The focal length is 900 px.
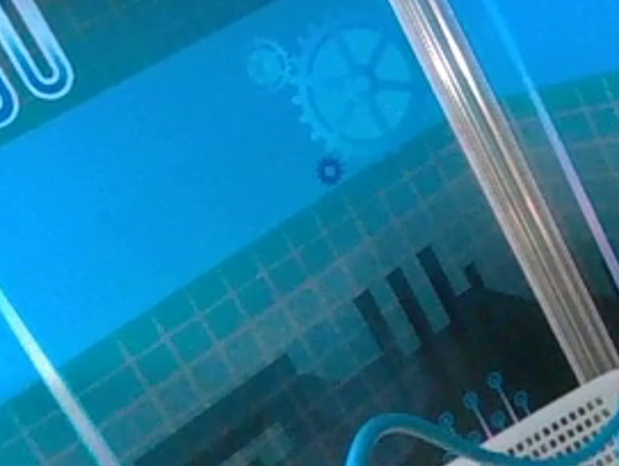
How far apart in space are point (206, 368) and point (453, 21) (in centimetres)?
43.1

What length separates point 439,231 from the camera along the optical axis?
951 millimetres

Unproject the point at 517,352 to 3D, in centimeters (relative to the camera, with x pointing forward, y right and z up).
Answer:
(99.0, 23.1, -13.3)

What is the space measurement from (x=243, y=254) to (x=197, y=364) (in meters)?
0.111

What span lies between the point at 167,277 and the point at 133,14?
0.242 m

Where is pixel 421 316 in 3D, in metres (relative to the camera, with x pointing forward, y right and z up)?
(0.942, 0.118, -0.087)

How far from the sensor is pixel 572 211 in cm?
93.5

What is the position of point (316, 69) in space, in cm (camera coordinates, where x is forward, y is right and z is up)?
(89.1, 0.8, 16.4)

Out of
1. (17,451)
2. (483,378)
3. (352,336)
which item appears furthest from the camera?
(483,378)

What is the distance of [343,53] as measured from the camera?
90.4cm

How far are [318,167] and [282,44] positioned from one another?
0.415 ft

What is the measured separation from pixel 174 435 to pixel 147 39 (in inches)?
14.35

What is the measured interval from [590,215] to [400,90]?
0.235 metres

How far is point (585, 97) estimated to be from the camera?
2.713 ft

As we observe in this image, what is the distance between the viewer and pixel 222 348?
854 mm

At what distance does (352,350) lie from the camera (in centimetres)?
90.9

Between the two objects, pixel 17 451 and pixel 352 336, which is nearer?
pixel 17 451

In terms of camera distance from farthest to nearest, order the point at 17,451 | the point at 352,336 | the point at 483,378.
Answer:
the point at 483,378 > the point at 352,336 > the point at 17,451

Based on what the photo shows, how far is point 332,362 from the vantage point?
0.900m

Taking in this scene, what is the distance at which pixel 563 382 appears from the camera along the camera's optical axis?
101.5 centimetres

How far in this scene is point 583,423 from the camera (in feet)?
2.982

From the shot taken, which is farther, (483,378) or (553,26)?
(483,378)
